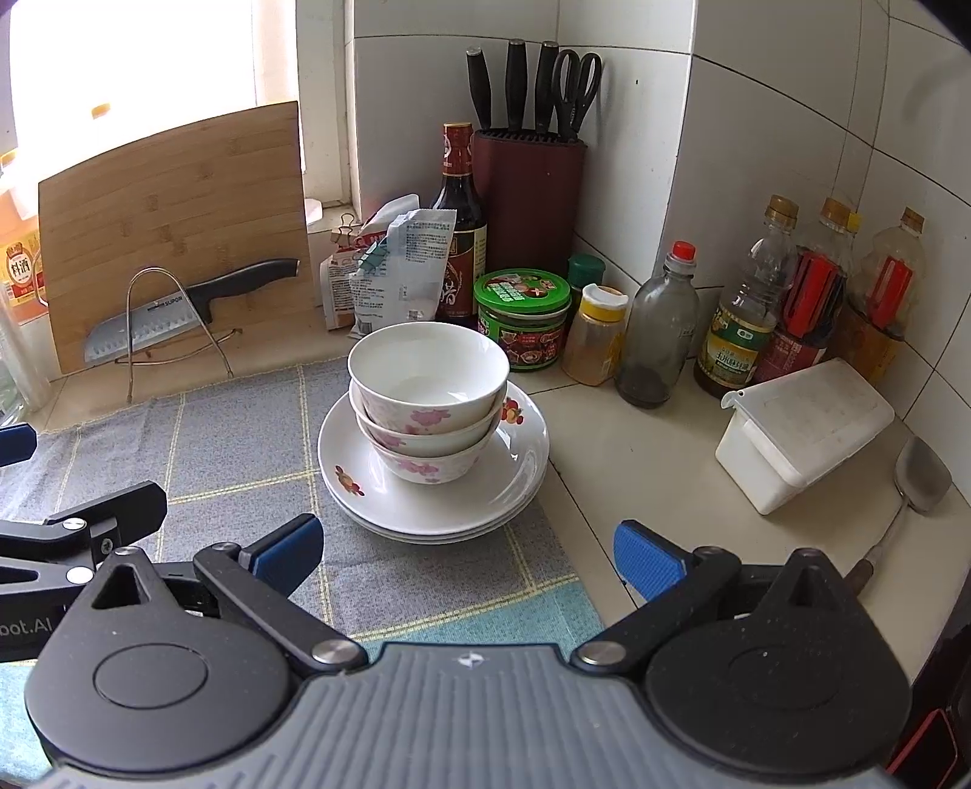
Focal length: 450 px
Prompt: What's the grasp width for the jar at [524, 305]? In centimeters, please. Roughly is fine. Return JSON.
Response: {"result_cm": 9}

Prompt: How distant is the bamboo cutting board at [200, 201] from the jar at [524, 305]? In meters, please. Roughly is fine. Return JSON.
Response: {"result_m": 0.37}

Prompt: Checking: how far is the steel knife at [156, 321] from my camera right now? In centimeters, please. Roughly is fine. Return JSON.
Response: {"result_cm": 41}

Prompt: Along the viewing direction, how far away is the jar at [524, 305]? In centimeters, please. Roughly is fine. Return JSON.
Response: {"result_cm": 43}

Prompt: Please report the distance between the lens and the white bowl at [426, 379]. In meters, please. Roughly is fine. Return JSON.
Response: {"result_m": 0.34}

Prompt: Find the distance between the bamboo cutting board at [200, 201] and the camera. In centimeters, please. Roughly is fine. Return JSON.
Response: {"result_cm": 39}

